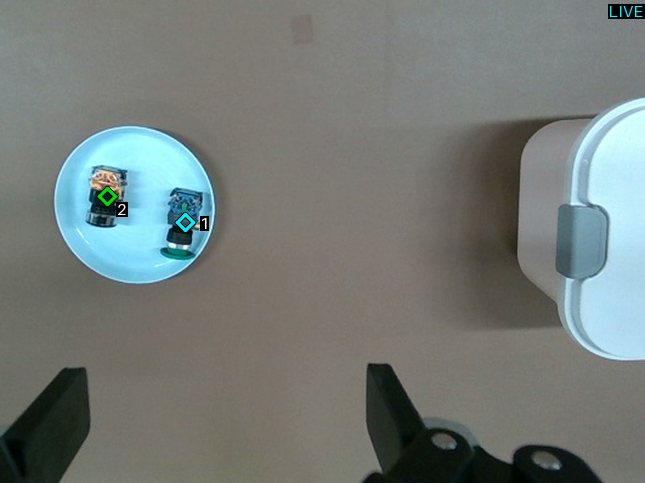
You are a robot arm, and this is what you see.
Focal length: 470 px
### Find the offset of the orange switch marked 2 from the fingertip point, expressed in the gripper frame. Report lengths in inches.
6.3 inches left, 1.2 inches up and 14.3 inches forward

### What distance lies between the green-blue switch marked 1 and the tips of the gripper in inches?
14.7 inches

